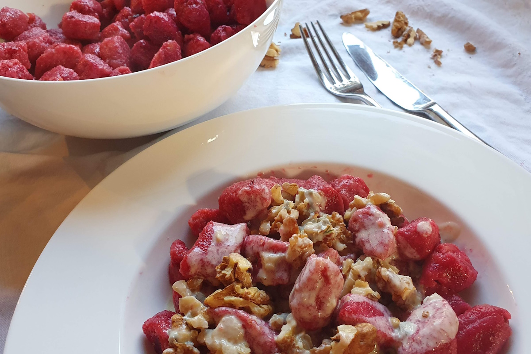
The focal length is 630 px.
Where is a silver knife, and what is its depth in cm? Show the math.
Location: (398, 85)
Endpoints: (343, 42), (487, 145)
Size in pixels = √((487 − 343)² + (145 − 42)²) = 177 px
Actual size ≈ 13.7 cm
Depth = focal length × actual size / size in pixels = 630 × 13.7 / 177 = 48.8 cm
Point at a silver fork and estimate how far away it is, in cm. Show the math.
Location: (334, 76)
Endpoints: (300, 25), (374, 105)
Size in pixels = √((374 − 300)² + (105 − 25)²) = 109 px
Actual size ≈ 8.5 cm
Depth = focal length × actual size / size in pixels = 630 × 8.5 / 109 = 49.1 cm
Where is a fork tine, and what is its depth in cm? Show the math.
Location: (314, 60)
Endpoints: (299, 24), (327, 87)
Size in pixels = √((327 − 299)² + (87 − 24)²) = 69 px
Actual size ≈ 5.4 cm
Depth = focal length × actual size / size in pixels = 630 × 5.4 / 69 = 49.3 cm
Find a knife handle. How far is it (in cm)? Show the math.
Location: (449, 121)
Endpoints: (427, 108), (491, 147)
Size in pixels = √((491 − 427)² + (147 − 108)²) = 75 px
Actual size ≈ 5.4 cm
Depth = focal length × actual size / size in pixels = 630 × 5.4 / 75 = 45.4 cm
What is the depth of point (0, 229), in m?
0.40
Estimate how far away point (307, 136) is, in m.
0.41
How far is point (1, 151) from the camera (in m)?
0.43
